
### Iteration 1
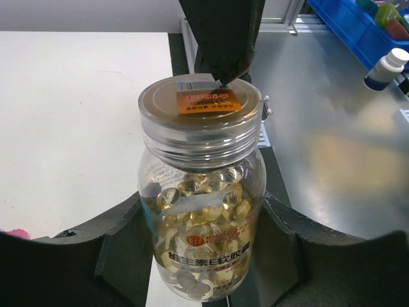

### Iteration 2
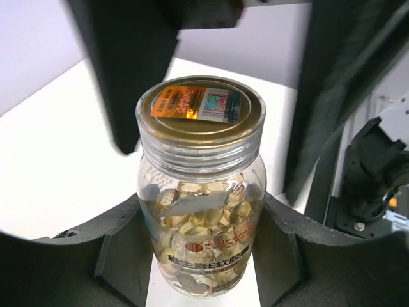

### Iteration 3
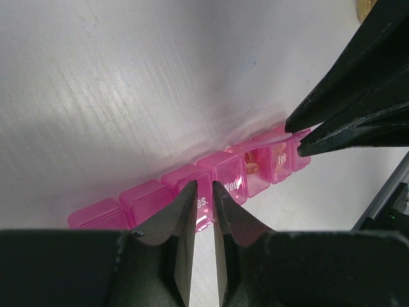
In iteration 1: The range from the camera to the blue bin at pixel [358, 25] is 0.616 meters.
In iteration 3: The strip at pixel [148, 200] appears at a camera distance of 0.132 meters.
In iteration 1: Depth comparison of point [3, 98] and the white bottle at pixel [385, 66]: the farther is the white bottle at pixel [385, 66].
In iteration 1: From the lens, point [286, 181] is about 0.435 meters away.
